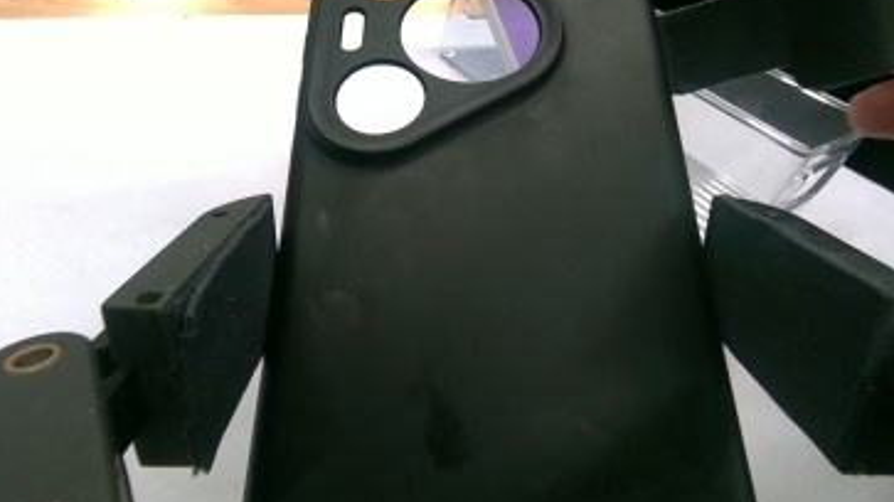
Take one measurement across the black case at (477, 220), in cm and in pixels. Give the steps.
Physical size ~ 7.0 cm
Endpoints: (283, 219), (692, 222)
Apparent size = sqrt((692 - 283)**2 + (222 - 219)**2) = 409 px
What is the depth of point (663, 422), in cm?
8.0
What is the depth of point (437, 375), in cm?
8.1
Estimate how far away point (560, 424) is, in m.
0.080
